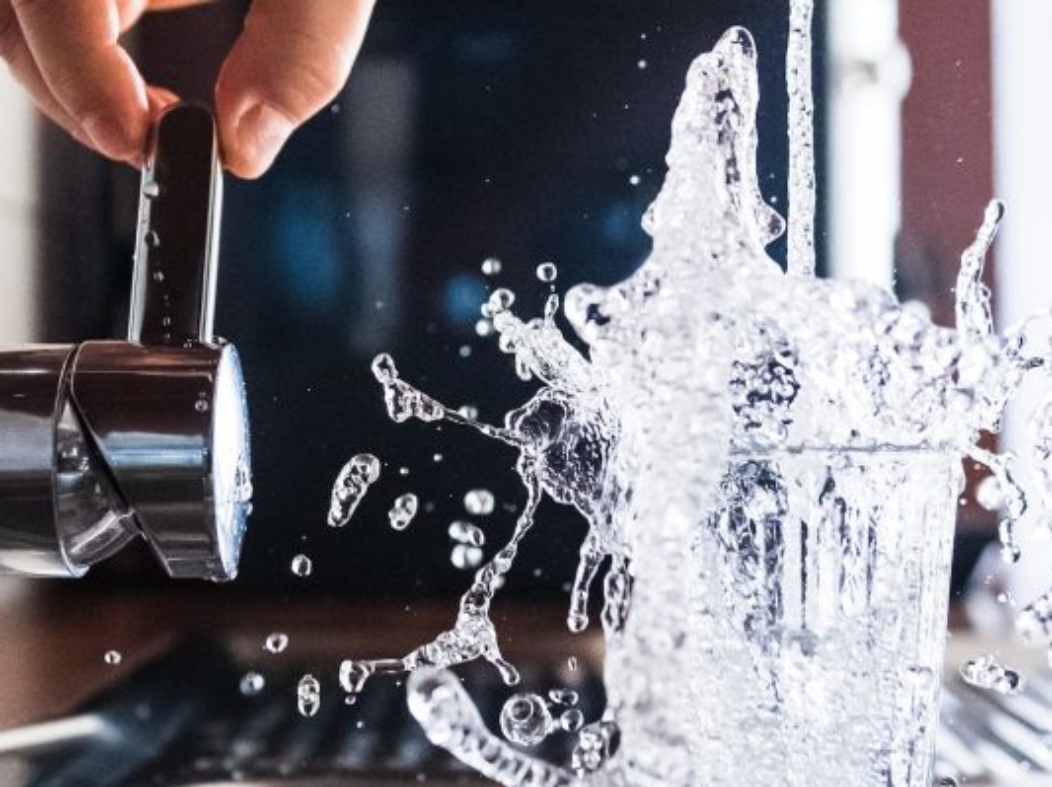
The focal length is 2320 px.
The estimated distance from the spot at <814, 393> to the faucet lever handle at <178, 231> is 19.9 cm.
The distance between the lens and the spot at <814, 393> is 62.9 cm.
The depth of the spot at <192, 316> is 51.5 cm.
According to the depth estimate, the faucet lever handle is 52.2 cm from the camera.
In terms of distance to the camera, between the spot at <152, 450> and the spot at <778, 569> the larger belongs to the spot at <778, 569>.
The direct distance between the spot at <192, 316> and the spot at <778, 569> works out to 15.2 cm.
